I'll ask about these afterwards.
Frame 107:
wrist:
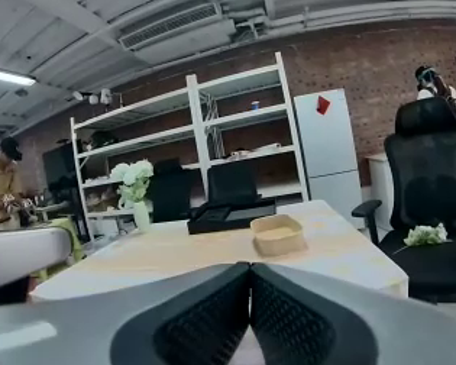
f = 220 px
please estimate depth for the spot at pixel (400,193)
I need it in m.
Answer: 1.00 meters
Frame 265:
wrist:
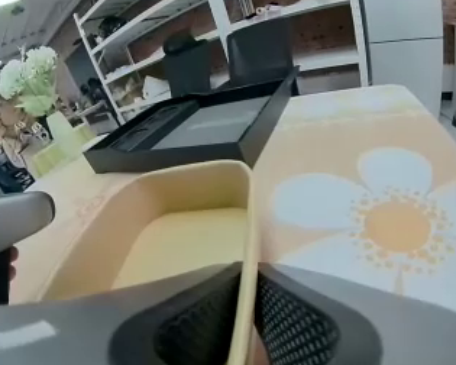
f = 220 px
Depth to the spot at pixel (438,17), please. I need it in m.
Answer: 0.74 meters
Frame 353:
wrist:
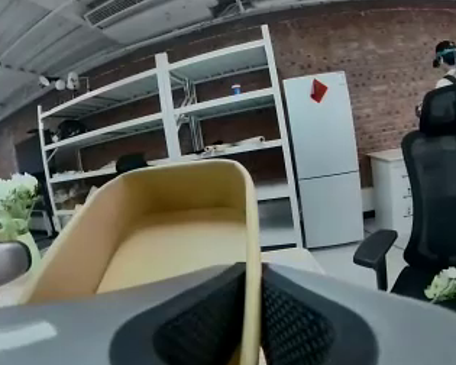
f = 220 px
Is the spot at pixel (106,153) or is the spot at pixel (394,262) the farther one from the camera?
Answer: The spot at pixel (106,153)
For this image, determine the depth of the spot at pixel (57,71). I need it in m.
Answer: 2.89 meters
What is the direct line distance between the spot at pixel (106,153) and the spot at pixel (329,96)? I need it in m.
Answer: 2.80 meters
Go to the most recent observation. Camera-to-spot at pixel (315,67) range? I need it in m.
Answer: 1.98 meters
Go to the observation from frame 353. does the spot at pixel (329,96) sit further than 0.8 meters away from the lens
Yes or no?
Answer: Yes
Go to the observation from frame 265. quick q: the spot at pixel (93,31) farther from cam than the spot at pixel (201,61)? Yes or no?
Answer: Yes
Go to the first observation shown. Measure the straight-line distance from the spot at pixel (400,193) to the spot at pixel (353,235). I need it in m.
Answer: 0.84 meters
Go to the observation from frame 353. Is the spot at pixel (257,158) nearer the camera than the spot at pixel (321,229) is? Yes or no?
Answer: No
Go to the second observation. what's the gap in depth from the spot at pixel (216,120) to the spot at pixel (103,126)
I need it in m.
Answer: 3.81 meters
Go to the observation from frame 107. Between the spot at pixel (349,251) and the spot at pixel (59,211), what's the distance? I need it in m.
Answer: 4.65 meters
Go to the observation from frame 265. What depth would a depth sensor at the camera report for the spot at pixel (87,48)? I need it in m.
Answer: 2.26 meters
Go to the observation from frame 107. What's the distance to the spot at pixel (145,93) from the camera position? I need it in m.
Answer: 3.03 meters
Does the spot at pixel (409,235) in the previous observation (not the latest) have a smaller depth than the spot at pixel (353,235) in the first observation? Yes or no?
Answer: Yes
